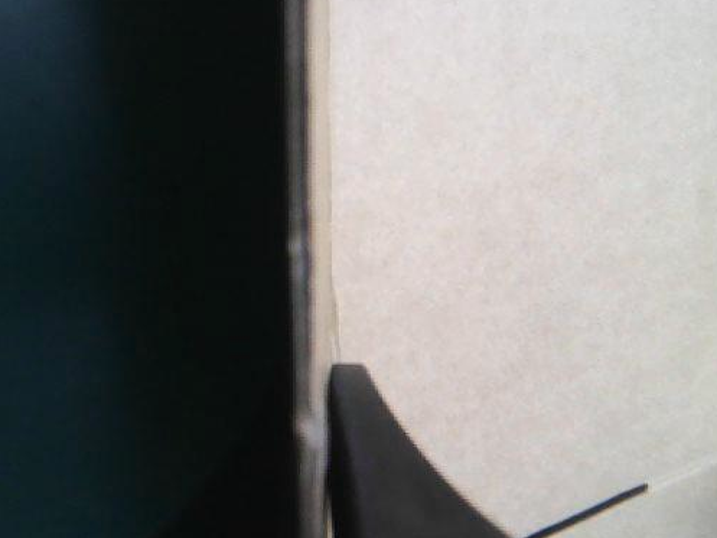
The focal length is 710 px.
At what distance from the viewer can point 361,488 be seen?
0.082 m

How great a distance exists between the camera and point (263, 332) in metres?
0.183

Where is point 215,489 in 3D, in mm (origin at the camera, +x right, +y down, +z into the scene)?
(-16, 25, 81)

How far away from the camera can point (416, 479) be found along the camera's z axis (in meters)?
0.083

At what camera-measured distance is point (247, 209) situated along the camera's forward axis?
0.171m

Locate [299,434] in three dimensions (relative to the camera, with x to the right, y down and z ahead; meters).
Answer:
(-0.008, 0.022, 0.094)

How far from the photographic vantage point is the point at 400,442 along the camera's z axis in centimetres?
9.2

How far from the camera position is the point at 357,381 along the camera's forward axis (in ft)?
0.360

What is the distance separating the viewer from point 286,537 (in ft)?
0.236

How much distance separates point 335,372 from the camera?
0.114 meters

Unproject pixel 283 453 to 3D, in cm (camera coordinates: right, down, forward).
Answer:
(-0.9, 2.3, 8.9)

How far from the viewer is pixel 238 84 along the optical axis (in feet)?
0.527
